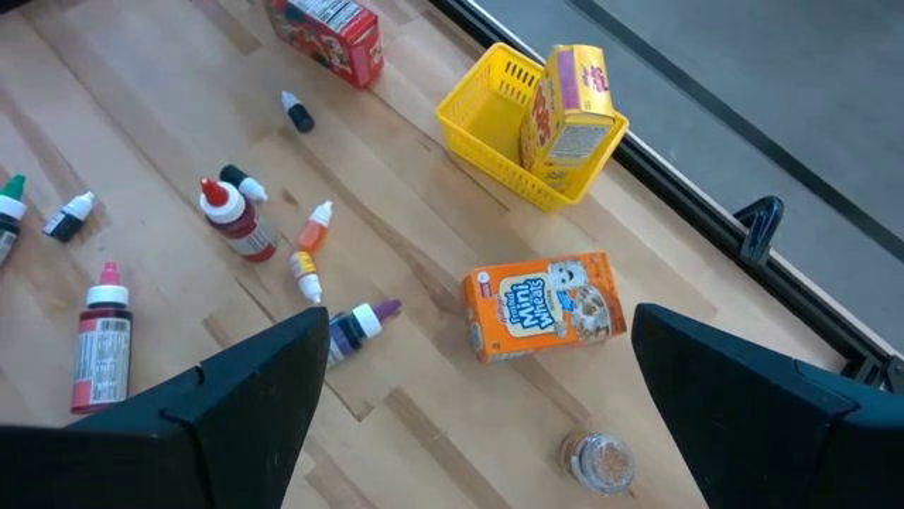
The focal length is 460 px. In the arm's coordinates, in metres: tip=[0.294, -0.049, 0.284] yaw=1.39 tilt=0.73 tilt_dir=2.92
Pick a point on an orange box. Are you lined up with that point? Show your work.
Orange box: pixel (544, 306)
Going straight down, the gripper lands at: (452, 400)
Offset right in the image ≈ 0.074 m
Offset up in the image ≈ 0.072 m
Image right, in the arm's axes = (cos(yaw), sin(yaw)) = (cos(1.39), sin(1.39)) = (0.180, 0.984)
Image up, in the arm's axes = (-sin(yaw), cos(yaw)) = (-0.984, 0.180)
Move = offset right × image right + offset up × image up = 0.074 × (0.180, 0.984) + 0.072 × (-0.984, 0.180) = (-0.058, 0.086) m
Target = tip + move = (0.294, -0.049) + (-0.058, 0.086) = (0.236, 0.037) m
Distance to move = √((-0.058)² + 0.086²) = 0.104 m
Lined up (within 0.02 m)? 0.104 ≥ 0.02, so no
